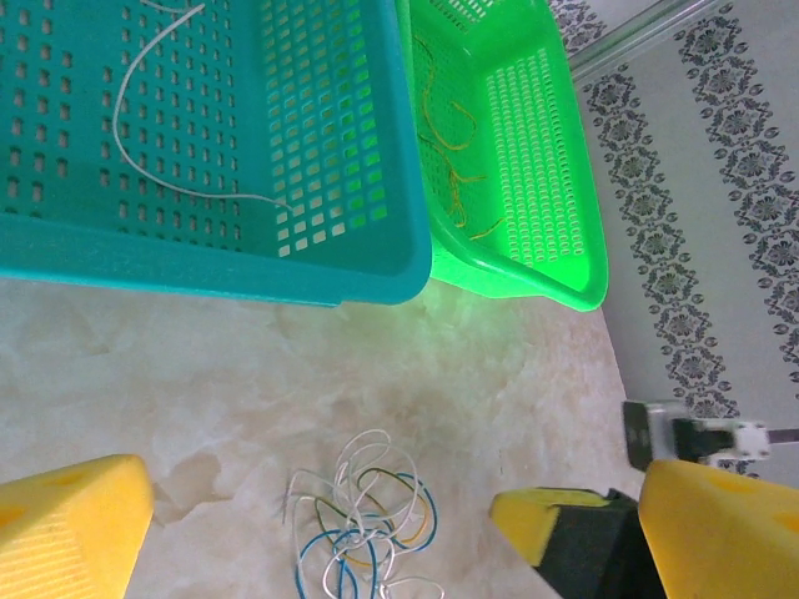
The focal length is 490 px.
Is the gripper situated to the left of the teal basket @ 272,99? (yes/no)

no

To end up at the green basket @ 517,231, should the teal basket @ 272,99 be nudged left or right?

right

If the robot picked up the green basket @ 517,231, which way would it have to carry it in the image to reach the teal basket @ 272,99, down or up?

up

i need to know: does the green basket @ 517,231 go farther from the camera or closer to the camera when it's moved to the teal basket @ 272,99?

closer

